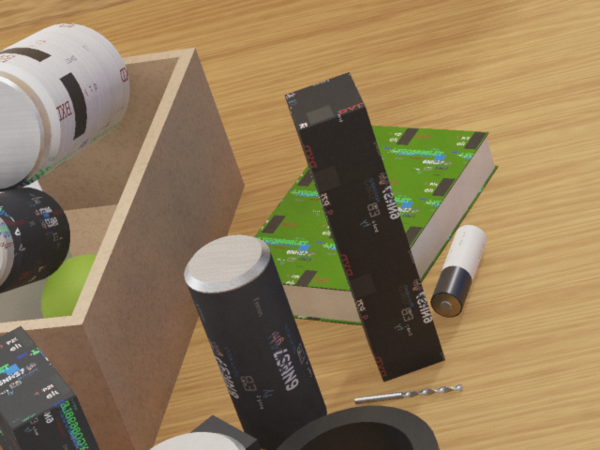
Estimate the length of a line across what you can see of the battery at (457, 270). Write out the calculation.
Actual size ~ 2.0 cm
Opposite edges: (444, 265), (474, 276)
Size in the image = sqrt((474 - 444)**2 + (276 - 265)**2) = 32 px
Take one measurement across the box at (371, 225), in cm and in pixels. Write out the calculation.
Actual size ~ 4.2 cm
Opposite edges: (333, 238), (399, 216)
Size in the image = sqrt((399 - 333)**2 + (238 - 216)**2) = 70 px
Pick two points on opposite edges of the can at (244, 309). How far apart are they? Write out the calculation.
Actual size ~ 12.9 cm
Opposite edges: (217, 239), (292, 433)
Size in the image = sqrt((292 - 217)**2 + (433 - 239)**2) = 208 px
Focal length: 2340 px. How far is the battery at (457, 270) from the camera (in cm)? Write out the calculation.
Distance = focal length * actual size / size in the image = 2340 * 2.0 / 32 = 146.2 cm
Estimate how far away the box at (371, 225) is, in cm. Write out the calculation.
Distance = focal length * actual size / size in the image = 2340 * 4.2 / 70 = 140.4 cm
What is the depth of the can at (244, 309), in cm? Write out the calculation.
Distance = focal length * actual size / size in the image = 2340 * 12.9 / 208 = 145.1 cm
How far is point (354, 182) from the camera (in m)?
1.378
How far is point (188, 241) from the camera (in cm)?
157.0
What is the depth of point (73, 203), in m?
1.716
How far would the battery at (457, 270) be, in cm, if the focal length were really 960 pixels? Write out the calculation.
Distance = focal length * actual size / size in the image = 960 * 2.0 / 32 = 60.0 cm
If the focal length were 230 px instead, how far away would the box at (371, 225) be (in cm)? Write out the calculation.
Distance = focal length * actual size / size in the image = 230 * 4.2 / 70 = 13.8 cm
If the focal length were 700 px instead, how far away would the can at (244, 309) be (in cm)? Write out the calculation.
Distance = focal length * actual size / size in the image = 700 * 12.9 / 208 = 43.4 cm
